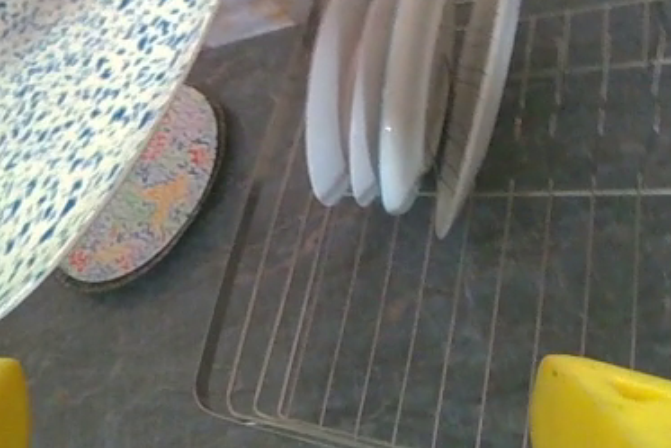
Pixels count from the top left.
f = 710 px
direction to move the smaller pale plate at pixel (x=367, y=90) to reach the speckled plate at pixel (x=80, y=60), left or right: left
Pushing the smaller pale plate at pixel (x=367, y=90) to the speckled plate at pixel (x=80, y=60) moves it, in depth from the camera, closer
